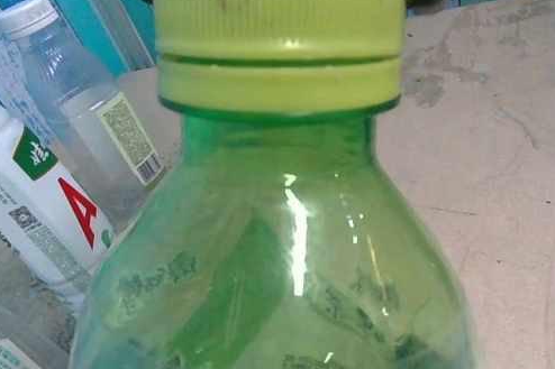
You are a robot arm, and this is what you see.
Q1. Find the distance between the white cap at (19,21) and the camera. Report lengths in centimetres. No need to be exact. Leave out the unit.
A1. 31

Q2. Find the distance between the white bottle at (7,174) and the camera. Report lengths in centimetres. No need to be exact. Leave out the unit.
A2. 25

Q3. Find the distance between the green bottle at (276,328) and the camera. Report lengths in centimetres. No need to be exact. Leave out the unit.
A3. 5

